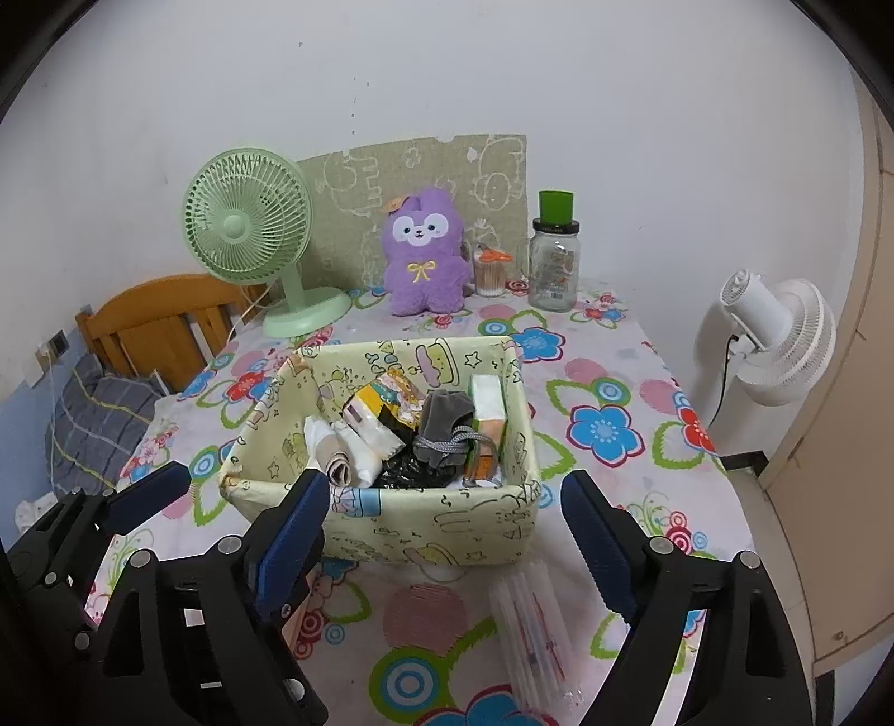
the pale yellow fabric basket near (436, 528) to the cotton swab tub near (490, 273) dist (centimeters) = 46
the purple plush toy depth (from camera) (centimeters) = 51
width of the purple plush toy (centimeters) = 12
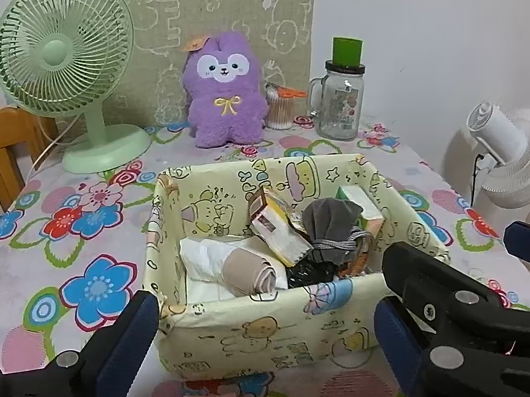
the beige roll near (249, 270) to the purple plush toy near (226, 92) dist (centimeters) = 37
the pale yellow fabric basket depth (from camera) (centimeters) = 17
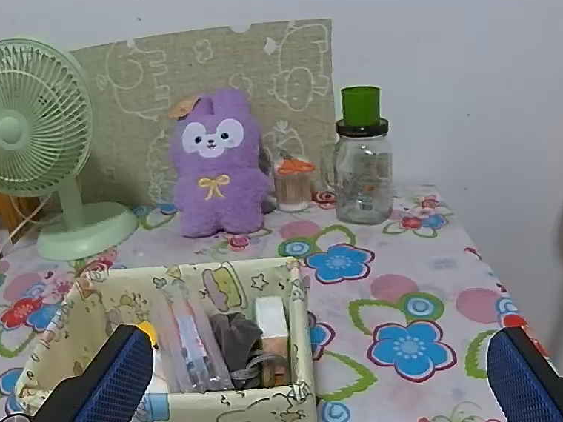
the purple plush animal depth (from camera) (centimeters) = 63
